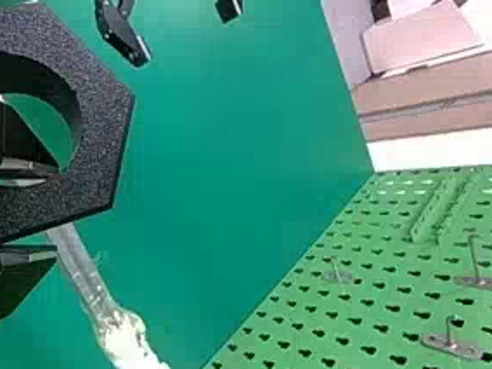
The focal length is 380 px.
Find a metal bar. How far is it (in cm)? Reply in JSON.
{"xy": [85, 278], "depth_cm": 30.5}
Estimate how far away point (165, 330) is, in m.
0.706
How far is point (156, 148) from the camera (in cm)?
69.5
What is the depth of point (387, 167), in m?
1.386
